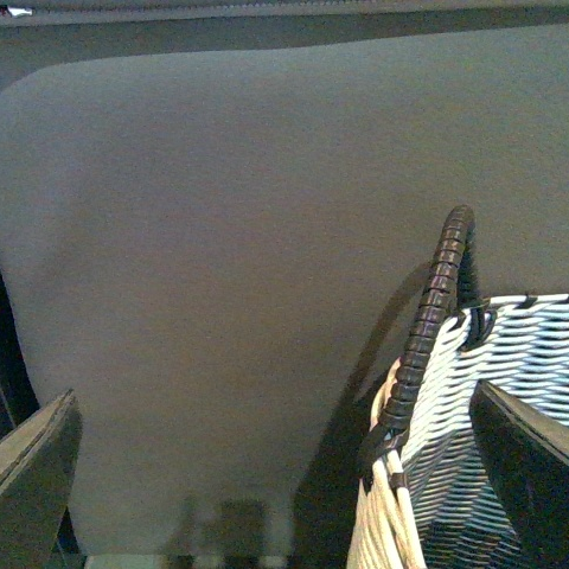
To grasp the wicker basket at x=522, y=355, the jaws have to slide right.
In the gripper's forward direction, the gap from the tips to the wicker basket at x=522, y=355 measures 18 cm.
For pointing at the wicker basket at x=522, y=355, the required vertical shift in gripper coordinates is down.
